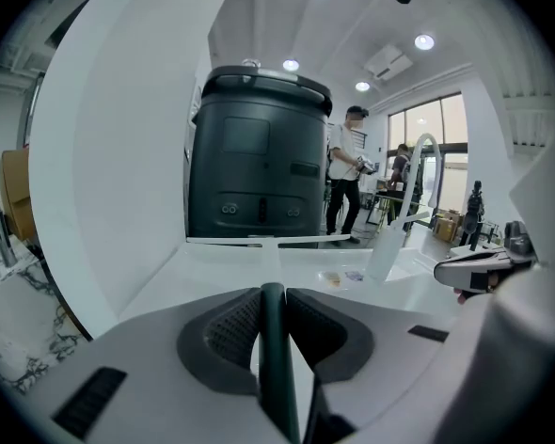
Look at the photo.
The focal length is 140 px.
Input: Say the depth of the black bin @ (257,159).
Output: Roughly 44.1 centimeters from the viewpoint.
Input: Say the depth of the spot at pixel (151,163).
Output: Roughly 16.8 centimeters from the viewpoint.
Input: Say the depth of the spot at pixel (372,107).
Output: Roughly 420.5 centimeters from the viewpoint.
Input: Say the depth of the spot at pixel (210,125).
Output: Roughly 39.0 centimeters from the viewpoint.
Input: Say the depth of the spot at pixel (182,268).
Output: Roughly 22.4 centimeters from the viewpoint.
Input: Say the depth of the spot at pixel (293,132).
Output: Roughly 44.3 centimeters from the viewpoint.
